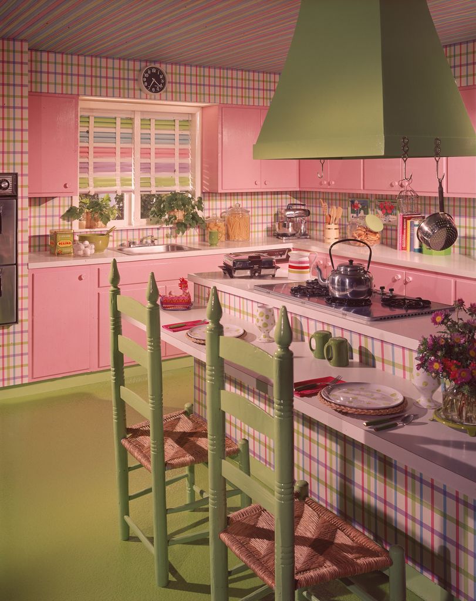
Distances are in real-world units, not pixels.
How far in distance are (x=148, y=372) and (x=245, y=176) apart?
3.89m

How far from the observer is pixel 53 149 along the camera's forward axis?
512 cm

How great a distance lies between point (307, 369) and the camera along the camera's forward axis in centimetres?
287

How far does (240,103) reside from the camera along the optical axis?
611cm

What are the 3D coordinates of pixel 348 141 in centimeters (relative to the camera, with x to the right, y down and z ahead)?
(48, -69, 292)

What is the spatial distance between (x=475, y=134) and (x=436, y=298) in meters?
1.91

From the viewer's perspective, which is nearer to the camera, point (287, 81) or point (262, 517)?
point (262, 517)

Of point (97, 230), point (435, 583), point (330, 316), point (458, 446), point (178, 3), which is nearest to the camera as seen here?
point (458, 446)

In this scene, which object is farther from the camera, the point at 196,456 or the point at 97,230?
the point at 97,230

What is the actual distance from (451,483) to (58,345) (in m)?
3.74

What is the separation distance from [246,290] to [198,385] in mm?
853

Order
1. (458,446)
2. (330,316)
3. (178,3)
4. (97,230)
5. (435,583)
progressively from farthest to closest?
(97,230) → (178,3) → (330,316) → (435,583) → (458,446)

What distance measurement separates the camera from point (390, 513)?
2.69 metres

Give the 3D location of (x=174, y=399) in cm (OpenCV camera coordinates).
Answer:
(-46, 71, 483)

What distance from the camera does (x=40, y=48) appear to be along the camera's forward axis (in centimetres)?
502

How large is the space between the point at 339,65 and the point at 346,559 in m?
2.13

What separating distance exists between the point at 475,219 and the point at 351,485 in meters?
2.98

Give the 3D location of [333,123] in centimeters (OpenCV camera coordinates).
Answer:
(43, -80, 304)

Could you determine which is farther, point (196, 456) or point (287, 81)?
point (287, 81)

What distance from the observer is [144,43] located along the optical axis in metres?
4.86

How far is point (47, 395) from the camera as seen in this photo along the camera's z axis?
4984 mm

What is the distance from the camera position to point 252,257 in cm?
402

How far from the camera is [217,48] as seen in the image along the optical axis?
5027mm
